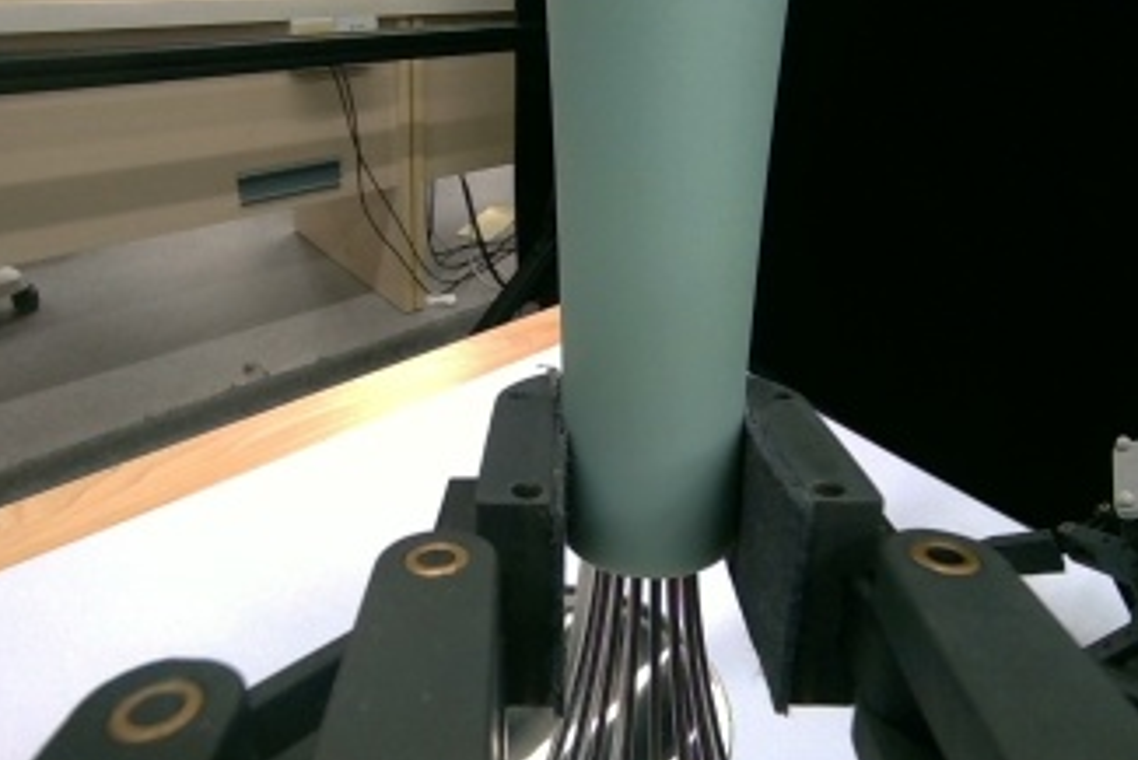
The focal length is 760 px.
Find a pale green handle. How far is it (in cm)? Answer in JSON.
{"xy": [663, 40], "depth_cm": 7.1}
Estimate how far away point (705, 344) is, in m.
0.083
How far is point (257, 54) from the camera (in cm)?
101.4
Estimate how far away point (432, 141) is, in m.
1.608
